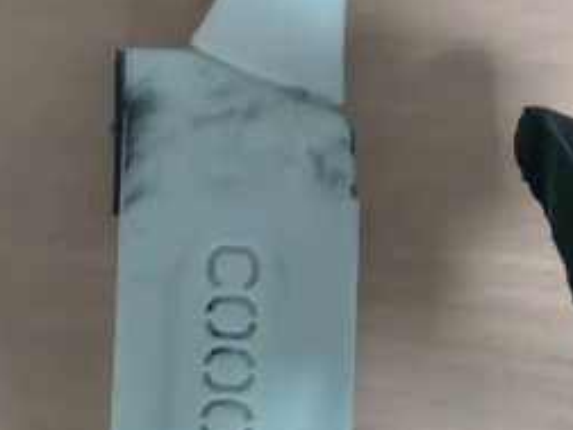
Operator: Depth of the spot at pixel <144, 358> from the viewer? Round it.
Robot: 5 inches
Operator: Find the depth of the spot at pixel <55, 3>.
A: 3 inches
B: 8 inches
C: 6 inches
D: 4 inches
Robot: C
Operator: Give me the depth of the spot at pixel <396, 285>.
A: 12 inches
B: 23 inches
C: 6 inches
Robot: C
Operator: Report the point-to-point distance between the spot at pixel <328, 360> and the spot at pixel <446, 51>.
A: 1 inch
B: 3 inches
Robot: B
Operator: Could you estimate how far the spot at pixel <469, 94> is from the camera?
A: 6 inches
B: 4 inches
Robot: A
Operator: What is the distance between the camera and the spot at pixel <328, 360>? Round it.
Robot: 6 inches
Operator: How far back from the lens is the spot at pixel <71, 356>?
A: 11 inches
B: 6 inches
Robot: B
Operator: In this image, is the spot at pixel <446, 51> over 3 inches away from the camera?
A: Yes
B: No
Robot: A
